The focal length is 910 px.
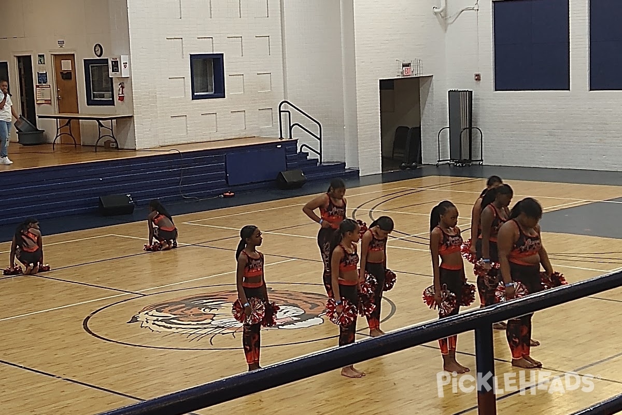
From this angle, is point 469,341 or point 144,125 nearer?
point 469,341

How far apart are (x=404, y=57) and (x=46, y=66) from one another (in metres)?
9.33

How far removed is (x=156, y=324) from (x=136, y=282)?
239 cm

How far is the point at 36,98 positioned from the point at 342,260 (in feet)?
59.8

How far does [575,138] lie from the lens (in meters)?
23.0

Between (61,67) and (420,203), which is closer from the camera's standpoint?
(420,203)

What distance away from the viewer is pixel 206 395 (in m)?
1.90

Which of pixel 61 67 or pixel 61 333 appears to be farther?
pixel 61 67

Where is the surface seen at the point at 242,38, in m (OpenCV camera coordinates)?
(-1.70, -4.20, 22.58)

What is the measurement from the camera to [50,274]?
12.9 m

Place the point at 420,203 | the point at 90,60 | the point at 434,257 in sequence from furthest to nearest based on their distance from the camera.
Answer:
the point at 90,60
the point at 420,203
the point at 434,257

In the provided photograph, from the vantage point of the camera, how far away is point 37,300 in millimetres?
11289

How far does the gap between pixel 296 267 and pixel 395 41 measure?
505 inches

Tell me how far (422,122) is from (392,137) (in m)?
1.30

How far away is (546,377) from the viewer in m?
7.27

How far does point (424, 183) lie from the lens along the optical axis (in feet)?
69.9

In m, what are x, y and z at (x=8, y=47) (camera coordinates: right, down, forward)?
(-8.06, -4.25, 24.14)

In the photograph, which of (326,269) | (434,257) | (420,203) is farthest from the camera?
(420,203)

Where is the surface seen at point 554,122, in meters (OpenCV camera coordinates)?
(6.28, -2.18, 23.31)

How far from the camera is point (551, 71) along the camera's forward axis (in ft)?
76.0

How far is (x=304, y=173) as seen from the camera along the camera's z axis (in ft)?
72.8

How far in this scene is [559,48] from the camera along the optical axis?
2292cm

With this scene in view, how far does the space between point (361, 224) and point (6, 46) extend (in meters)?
18.2
